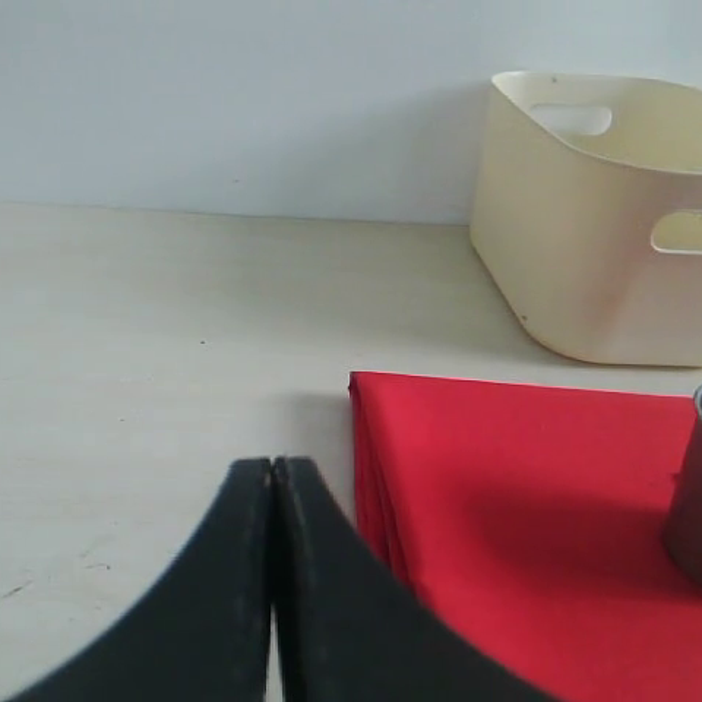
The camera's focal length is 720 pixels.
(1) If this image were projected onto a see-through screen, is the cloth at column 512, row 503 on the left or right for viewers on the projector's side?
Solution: Right.
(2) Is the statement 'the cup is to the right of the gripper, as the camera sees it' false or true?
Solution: True.
